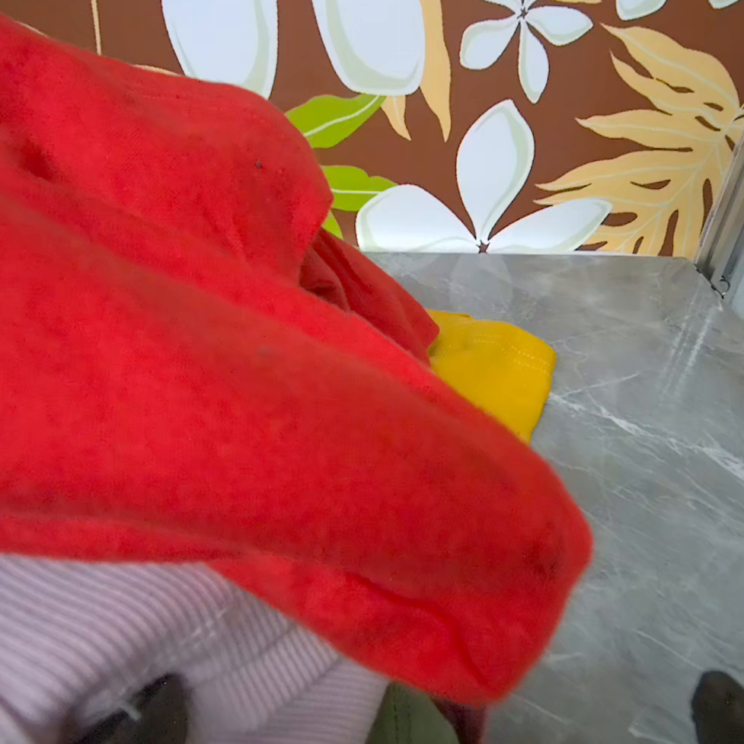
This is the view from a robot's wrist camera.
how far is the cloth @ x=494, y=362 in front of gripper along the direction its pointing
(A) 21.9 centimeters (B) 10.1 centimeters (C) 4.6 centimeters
A
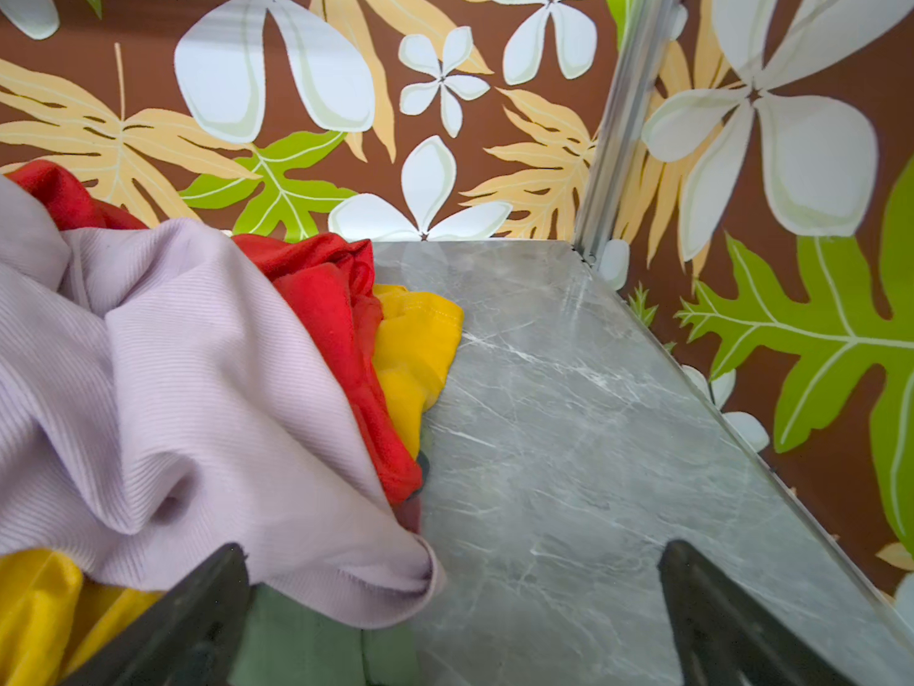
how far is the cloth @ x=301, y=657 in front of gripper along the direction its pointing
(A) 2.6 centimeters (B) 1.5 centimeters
A
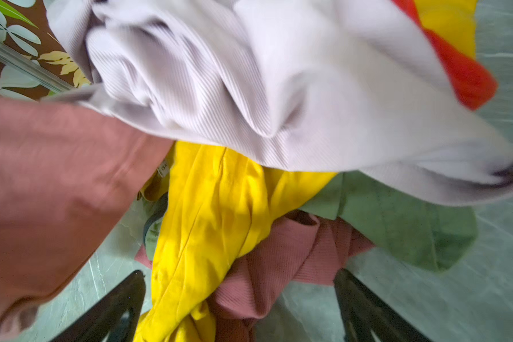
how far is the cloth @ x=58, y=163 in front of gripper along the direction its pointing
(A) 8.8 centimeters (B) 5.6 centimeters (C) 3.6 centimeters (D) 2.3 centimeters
B
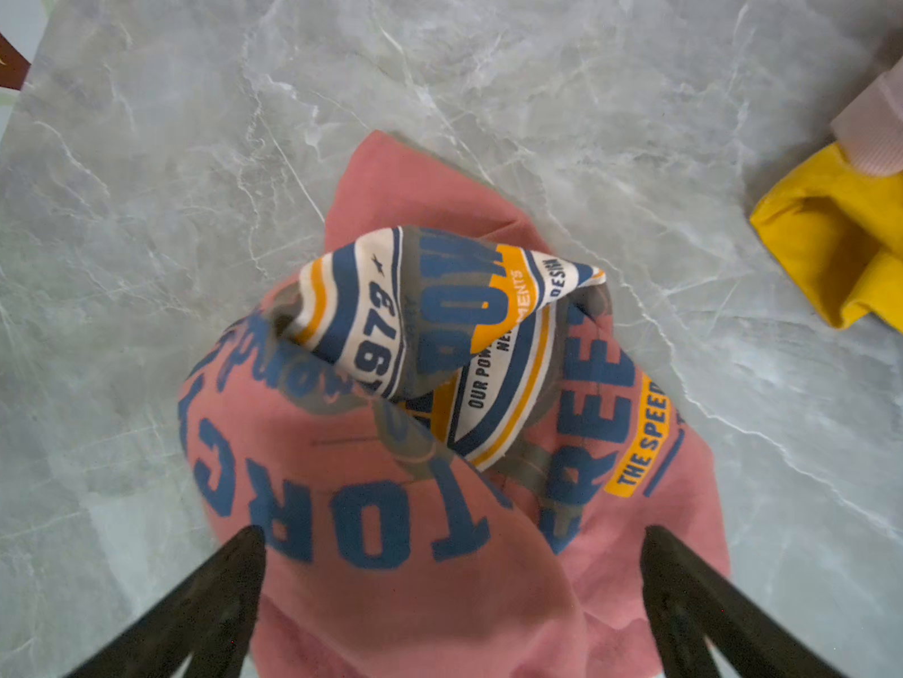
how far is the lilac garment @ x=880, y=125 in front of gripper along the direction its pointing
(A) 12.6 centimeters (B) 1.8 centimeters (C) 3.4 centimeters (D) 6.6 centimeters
A
